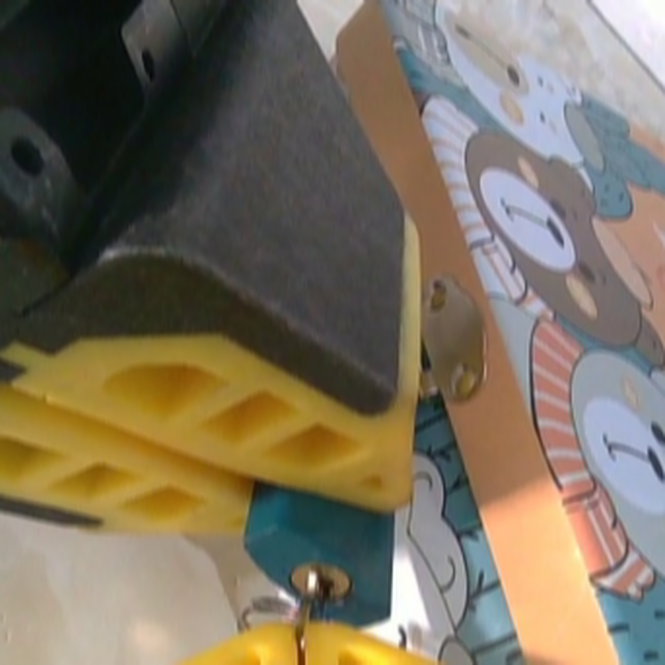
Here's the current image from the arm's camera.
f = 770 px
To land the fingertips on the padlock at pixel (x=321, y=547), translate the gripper 0.1 inches right, 0.4 inches up and 0.4 inches forward.
